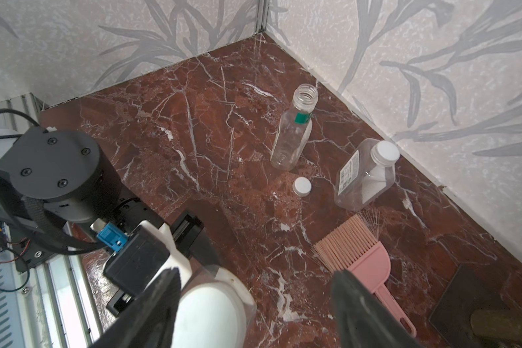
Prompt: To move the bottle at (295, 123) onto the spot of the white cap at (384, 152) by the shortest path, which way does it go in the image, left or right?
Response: right

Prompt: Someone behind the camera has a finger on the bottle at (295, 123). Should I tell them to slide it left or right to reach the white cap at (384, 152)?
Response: right

